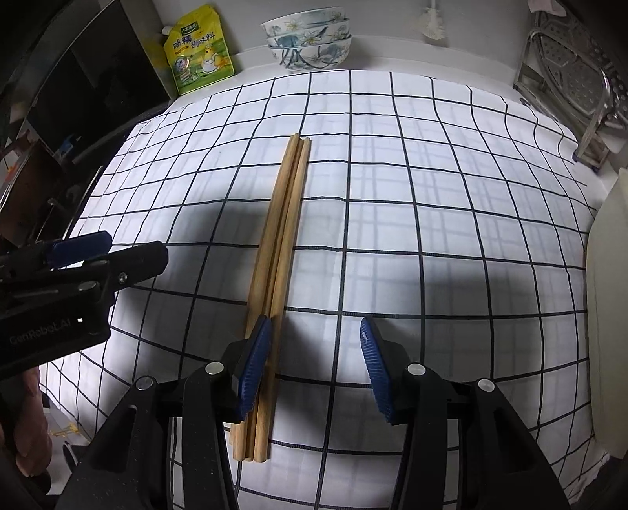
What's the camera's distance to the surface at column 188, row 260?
15.6 centimetres from the camera.
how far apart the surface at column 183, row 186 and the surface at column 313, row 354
Close to 18.6 centimetres.
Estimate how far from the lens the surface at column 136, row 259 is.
The camera is 9.2 centimetres from the surface at column 136, row 259.
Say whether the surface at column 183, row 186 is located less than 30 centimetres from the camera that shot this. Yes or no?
yes
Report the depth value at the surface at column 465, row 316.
The surface at column 465, row 316 sits about 11.8 centimetres away.
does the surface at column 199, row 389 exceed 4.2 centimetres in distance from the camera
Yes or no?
yes
